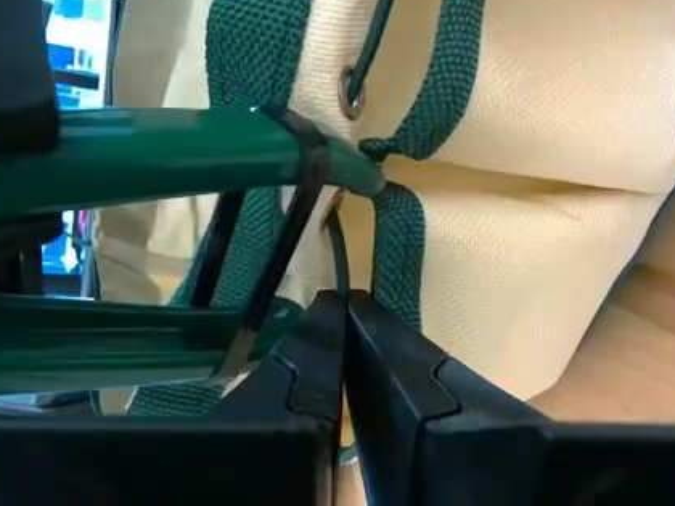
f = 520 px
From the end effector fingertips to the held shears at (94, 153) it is 5.9cm.
